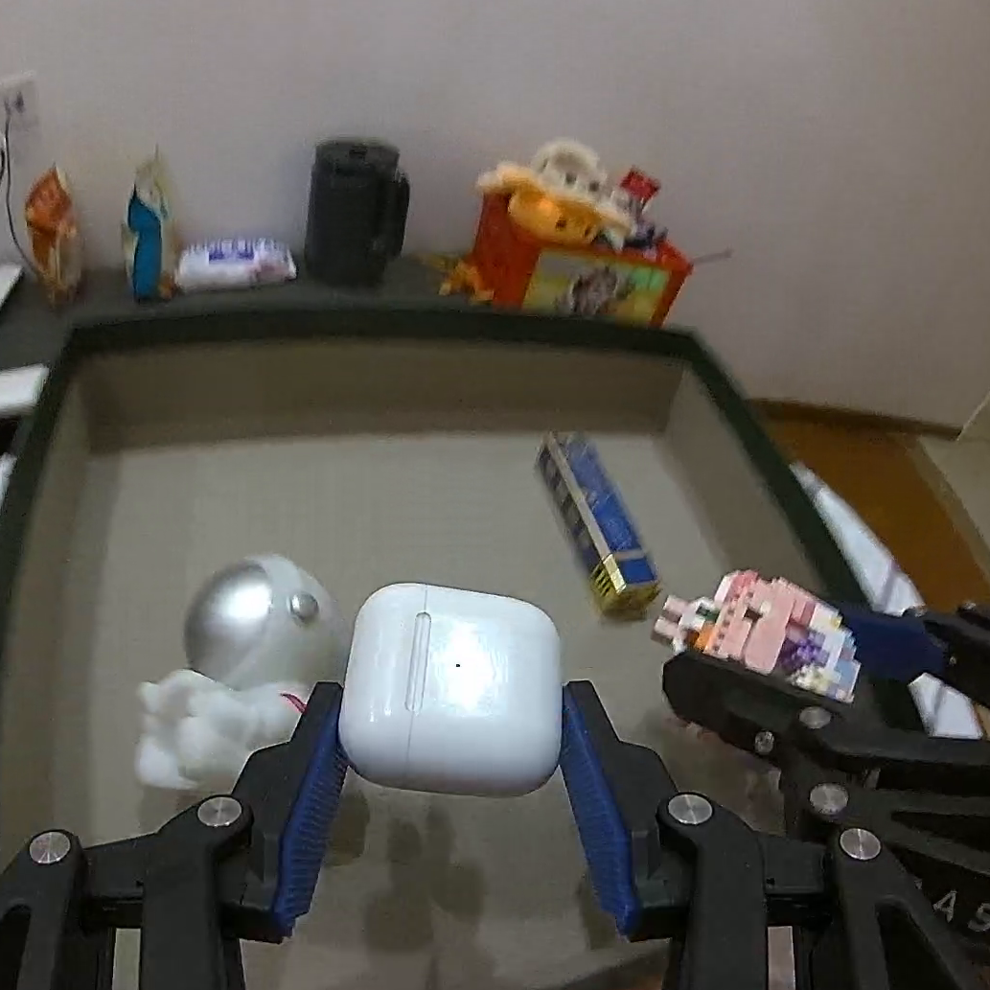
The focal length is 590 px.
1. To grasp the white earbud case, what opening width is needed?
4.0 centimetres.
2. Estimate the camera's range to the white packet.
83.1 centimetres.
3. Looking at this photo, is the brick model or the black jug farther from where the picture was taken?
The black jug.
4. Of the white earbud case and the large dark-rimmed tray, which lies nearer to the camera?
The white earbud case.
